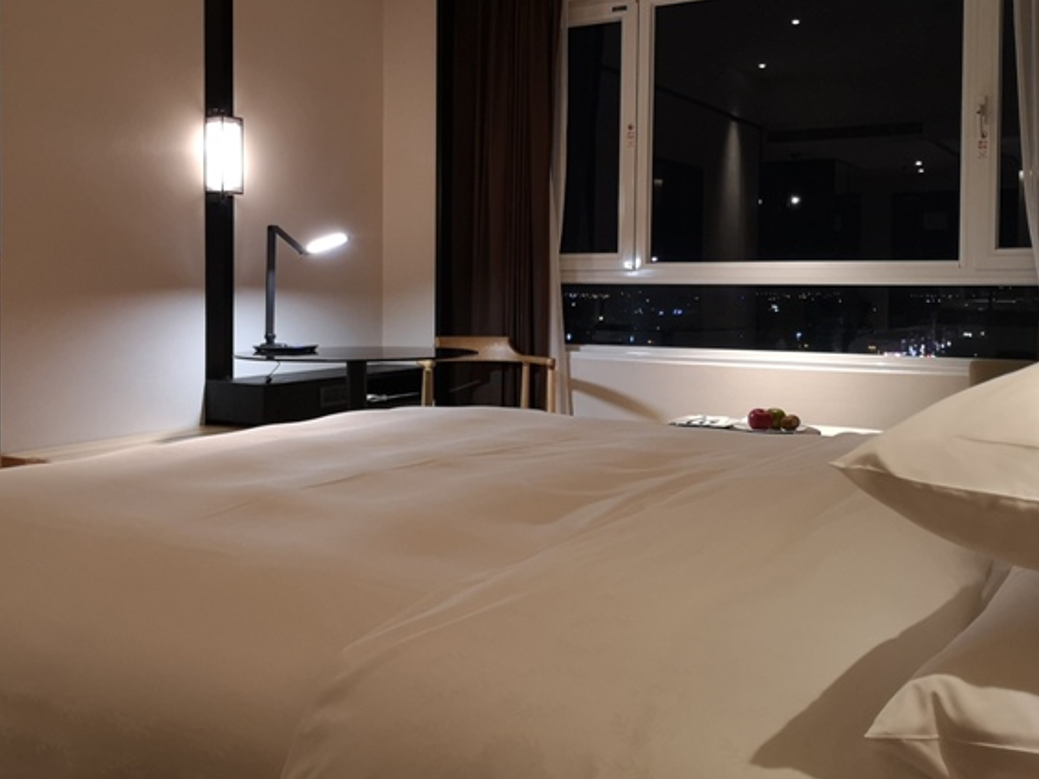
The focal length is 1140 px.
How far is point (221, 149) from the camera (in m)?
3.889
